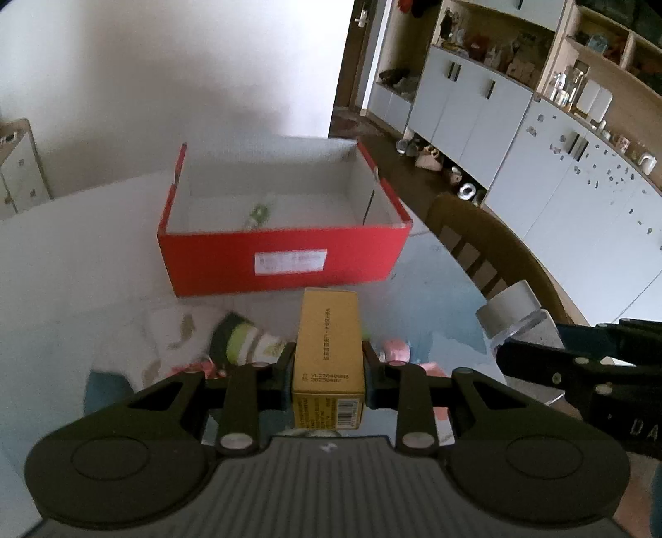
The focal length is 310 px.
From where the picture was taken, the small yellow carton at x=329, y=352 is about 11.7 centimeters away.
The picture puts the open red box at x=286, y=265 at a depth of 33.3 centimeters.
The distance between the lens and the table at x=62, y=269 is 32.4 centimeters.
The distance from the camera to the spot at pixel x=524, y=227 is 164.7 centimeters.
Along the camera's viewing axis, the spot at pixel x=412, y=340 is 35.4 centimeters out.
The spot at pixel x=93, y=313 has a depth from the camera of 29.7 centimeters.
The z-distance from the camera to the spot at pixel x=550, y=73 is 114.1 centimeters.
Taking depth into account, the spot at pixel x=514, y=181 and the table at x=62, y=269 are 209.6 centimeters apart.
